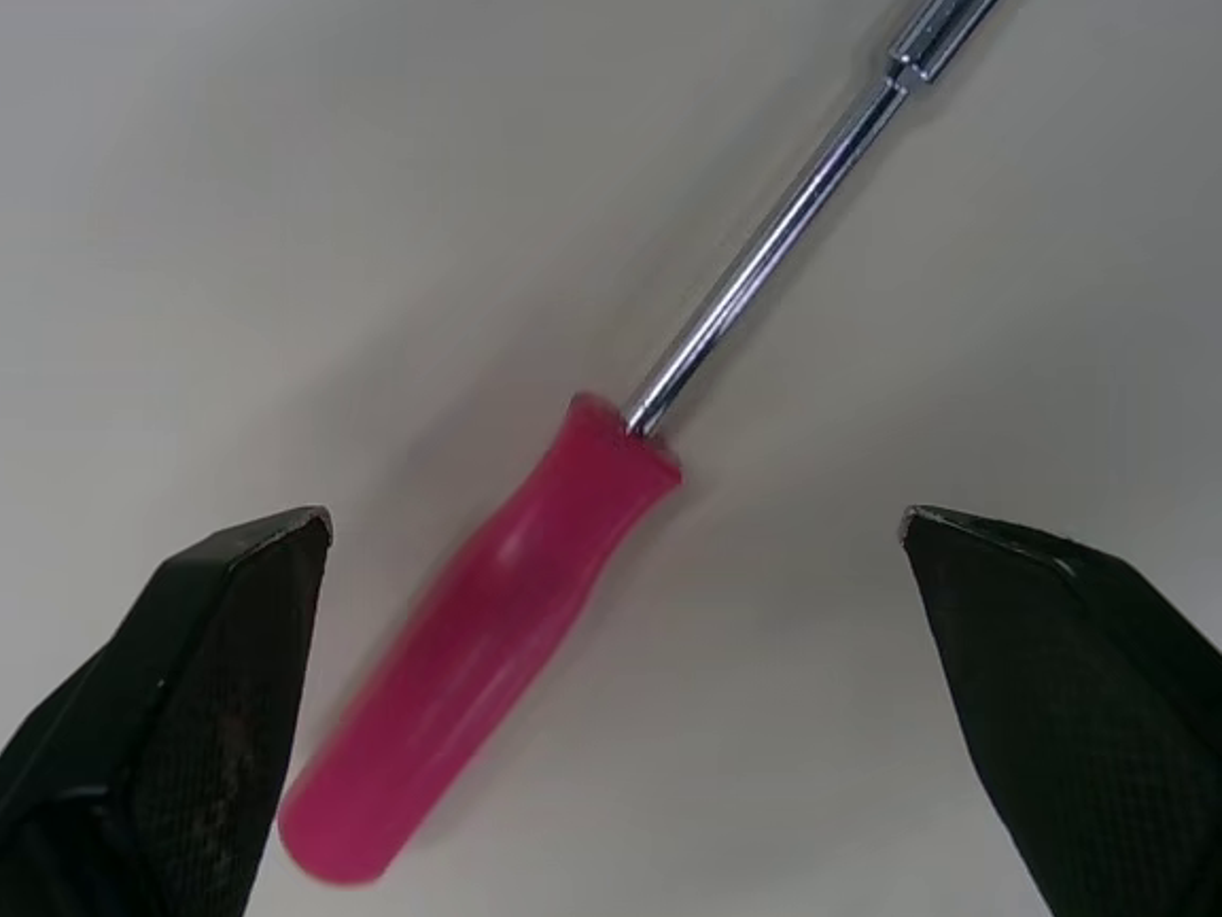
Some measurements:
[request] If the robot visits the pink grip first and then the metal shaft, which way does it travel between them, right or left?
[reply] Right
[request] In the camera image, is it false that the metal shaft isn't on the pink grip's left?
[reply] No
